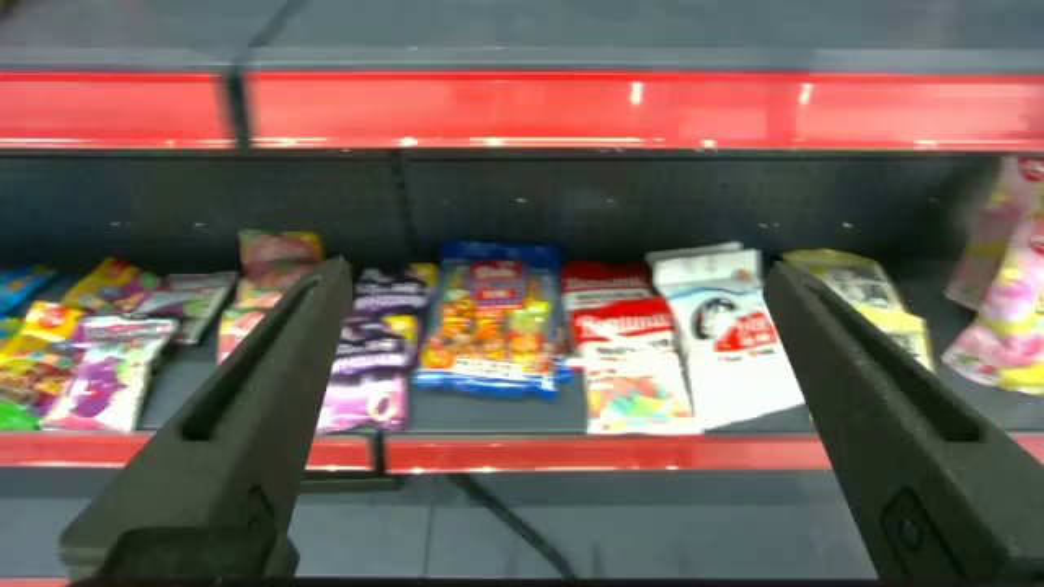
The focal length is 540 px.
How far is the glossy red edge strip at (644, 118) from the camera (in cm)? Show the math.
True size ≈ 4.0 cm
Endpoints: (644, 147), (645, 74)
Apparent size = √((645 − 644)² + (147 − 74)²) = 73 px
Distance = focal length × true size ÷ apparent size = 540 × 4.0 ÷ 73 = 29.6 cm
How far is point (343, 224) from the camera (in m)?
0.747
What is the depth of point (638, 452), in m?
0.606
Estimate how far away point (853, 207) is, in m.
0.740
